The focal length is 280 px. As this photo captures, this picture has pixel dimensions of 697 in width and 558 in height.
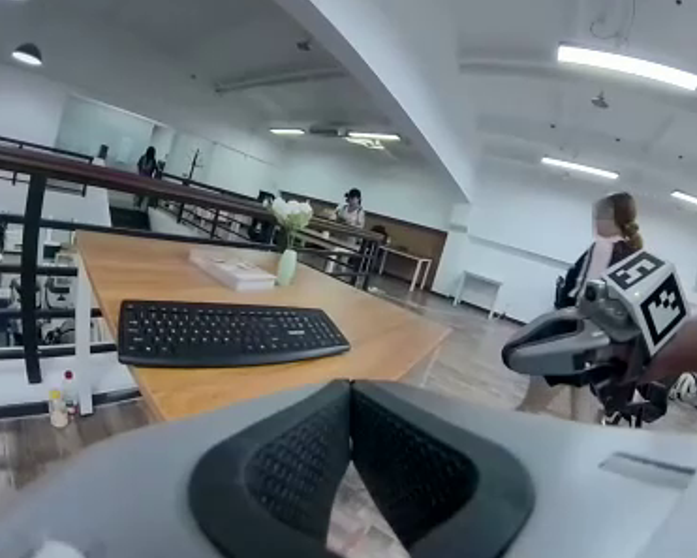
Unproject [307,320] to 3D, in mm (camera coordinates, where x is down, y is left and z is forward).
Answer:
(96, 95, 651)

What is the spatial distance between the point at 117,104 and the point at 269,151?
3.453 m

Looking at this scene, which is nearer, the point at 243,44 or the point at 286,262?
the point at 286,262

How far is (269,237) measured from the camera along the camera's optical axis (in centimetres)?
387.9

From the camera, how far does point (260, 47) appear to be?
11.665 feet

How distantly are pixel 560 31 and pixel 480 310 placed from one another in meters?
4.747

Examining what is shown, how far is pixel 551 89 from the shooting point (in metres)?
2.688

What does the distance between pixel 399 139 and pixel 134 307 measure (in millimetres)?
5603

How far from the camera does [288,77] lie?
424.6 centimetres

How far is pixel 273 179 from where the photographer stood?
612.4 cm

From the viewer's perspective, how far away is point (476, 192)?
5.281 m

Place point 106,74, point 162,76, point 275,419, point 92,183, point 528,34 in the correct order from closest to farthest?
point 275,419 < point 92,183 < point 528,34 < point 106,74 < point 162,76

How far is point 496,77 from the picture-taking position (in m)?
2.902

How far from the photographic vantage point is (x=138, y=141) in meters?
4.712

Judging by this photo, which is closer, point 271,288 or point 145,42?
point 271,288

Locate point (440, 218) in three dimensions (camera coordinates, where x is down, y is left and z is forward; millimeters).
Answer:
(-1215, -1895, 5564)

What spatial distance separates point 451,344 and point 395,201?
3621mm
